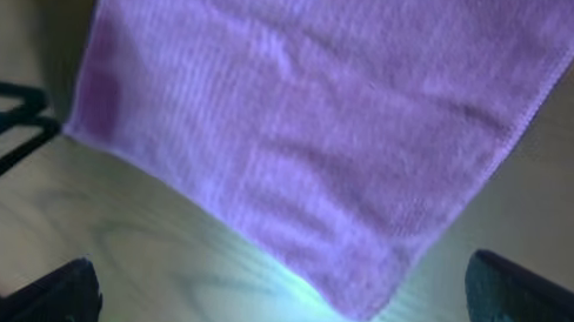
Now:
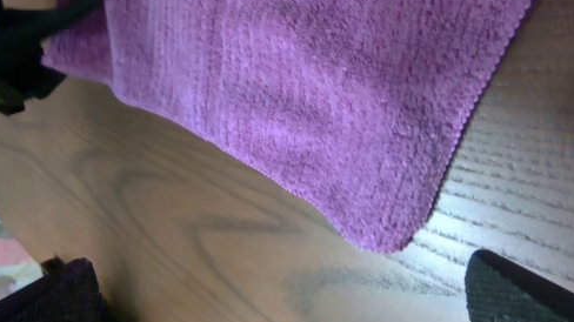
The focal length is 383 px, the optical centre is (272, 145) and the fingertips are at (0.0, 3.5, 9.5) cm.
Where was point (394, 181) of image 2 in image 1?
[377, 285]
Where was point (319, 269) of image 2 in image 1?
out of view
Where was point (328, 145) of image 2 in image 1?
[328, 249]
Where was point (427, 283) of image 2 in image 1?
out of view
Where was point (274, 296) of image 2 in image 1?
out of view
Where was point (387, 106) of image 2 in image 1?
[382, 244]
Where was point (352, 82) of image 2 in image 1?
[359, 223]
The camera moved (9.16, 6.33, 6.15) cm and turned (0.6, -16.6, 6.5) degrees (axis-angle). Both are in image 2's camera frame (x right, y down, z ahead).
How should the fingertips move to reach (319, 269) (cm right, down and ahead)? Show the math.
Same point in image 1: out of view, so can't triangulate
Depth by eye ≈ 19.4 cm
Right of the camera = (x − centre x) × depth ÷ focal length = (319 − 272) × 19.4 ÷ 383 = 2.4 cm
Down from the camera = (y − centre y) × depth ÷ focal length = (269 − 145) × 19.4 ÷ 383 = 6.3 cm
From the fingertips = (right, down, depth) − fingertips = (2.4, 6.3, 19.4) − (0.0, 3.5, 9.5) = (2.4, 2.8, 9.9) cm
If I closed now, would that point be between the fingertips? no
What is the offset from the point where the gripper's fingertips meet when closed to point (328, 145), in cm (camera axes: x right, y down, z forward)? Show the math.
Same point in image 1: (328, 249)
Lens distortion: small
Without the rotation = (328, 249) rotated by (-0.6, 16.6, -6.5) degrees = (464, 249)
Disparity in x = 464 − 328 = 136 px
Pixels from centre = 464 − 272 = 192 px
Depth = (focal length × move right − pixels from centre × move ahead) ÷ disparity = (383 × 9.16 − 192 × 6.15) ÷ 136 = (3508.28 − 1180.8) ÷ 136 = 2327.48 ÷ 136 = 17.1 cm
Right of the camera = (x − centre x) × depth ÷ focal length = (328 − 272) × 17.1 ÷ 383 = 2.5 cm
Down from the camera = (y − centre y) × depth ÷ focal length = (145 − 145) × 17.1 ÷ 383 = 0.0 cm
From the fingertips = (right, down, depth) − fingertips = (2.5, 0.0, 17.1) − (0.0, 3.5, 9.5) = (2.5, -3.5, 7.6) cm
If I closed now, would that point be between the fingertips? no
